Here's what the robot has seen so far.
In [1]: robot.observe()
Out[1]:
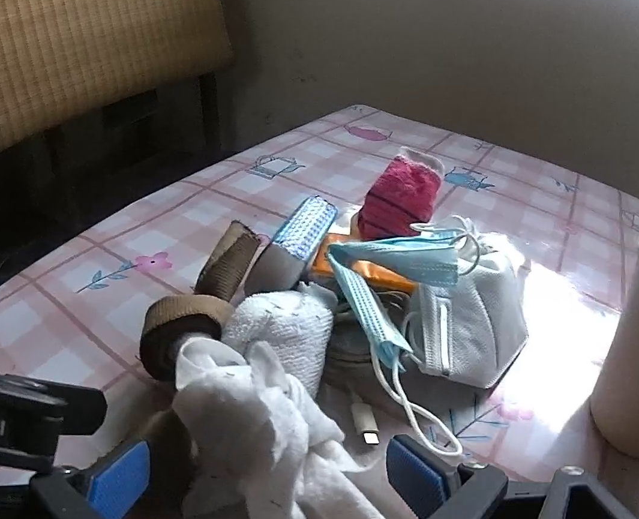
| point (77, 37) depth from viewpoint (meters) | 0.76 |
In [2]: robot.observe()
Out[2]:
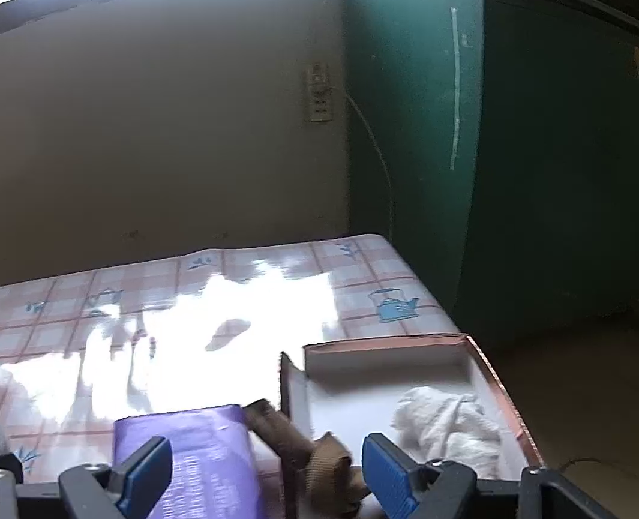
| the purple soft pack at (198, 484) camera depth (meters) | 0.23 |
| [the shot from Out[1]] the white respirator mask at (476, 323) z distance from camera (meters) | 0.24 |
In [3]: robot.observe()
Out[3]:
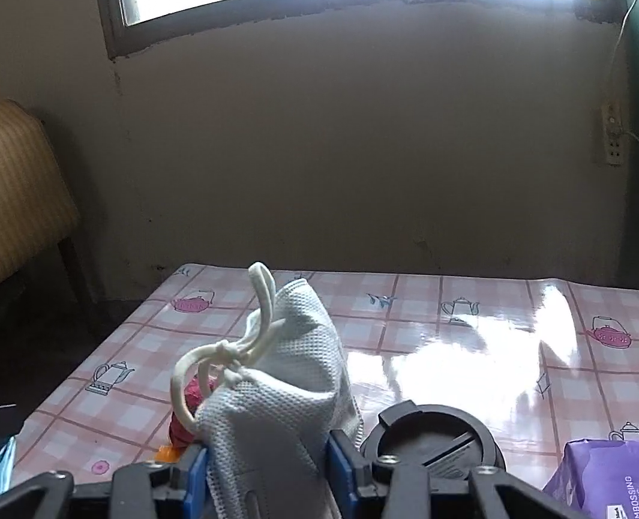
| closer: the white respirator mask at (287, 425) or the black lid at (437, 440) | white respirator mask |
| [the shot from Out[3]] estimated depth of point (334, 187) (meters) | 1.19 |
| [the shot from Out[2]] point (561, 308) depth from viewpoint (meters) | 0.96 |
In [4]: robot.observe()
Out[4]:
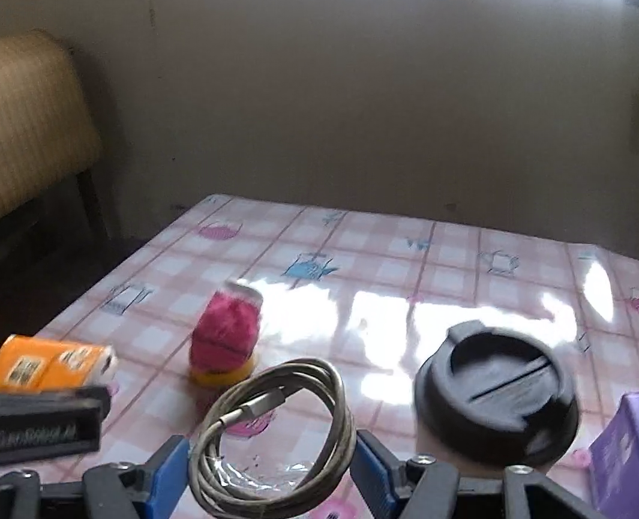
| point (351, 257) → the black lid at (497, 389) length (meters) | 0.36 |
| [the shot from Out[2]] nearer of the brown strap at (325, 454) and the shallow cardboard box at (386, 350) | brown strap |
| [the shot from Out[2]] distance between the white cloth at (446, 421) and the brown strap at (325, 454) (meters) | 0.10 |
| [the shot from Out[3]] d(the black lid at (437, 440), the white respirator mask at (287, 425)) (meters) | 0.14 |
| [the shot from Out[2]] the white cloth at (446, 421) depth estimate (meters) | 0.31 |
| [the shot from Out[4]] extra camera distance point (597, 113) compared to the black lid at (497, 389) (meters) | 0.76 |
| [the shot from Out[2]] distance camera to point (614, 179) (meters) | 0.82 |
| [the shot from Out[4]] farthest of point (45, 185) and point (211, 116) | point (211, 116) |
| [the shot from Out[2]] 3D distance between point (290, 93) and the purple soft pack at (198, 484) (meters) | 1.08 |
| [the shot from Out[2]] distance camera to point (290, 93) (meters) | 1.15 |
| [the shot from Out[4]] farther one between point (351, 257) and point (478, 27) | point (478, 27) |
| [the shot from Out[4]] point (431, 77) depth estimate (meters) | 1.03 |
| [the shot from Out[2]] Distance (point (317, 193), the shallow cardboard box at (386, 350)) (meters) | 0.93 |
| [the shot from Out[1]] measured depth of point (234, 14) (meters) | 1.22 |
